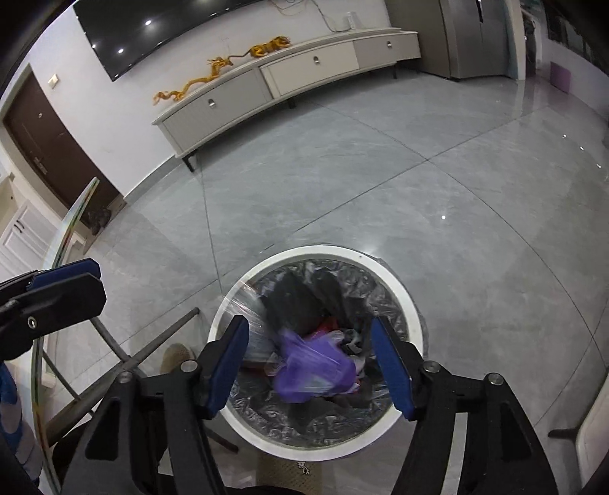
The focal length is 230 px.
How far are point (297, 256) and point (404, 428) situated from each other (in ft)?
1.278

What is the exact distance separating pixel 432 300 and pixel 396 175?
43.2 centimetres

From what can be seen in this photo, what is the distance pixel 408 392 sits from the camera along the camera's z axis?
0.220ft

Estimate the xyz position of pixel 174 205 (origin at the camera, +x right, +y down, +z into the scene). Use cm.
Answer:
(-70.2, -28.0, 104.7)

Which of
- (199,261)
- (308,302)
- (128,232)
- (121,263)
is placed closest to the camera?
(308,302)

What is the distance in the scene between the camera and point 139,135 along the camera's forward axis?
3.531 ft

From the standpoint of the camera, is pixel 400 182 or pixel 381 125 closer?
pixel 400 182

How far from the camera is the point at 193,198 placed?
39.56 inches

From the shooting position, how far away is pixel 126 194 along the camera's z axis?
131.9 cm

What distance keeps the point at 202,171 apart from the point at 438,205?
1155 millimetres

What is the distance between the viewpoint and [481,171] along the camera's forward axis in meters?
0.603

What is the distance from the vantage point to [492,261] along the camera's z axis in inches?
17.79

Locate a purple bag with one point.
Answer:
(312,373)

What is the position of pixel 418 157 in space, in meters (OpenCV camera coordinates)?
(0.382, -0.359, 0.712)

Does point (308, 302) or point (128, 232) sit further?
point (128, 232)

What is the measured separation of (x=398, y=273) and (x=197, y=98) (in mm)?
1232

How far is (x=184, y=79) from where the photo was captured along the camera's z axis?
3.139ft

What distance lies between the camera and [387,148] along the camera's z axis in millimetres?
783
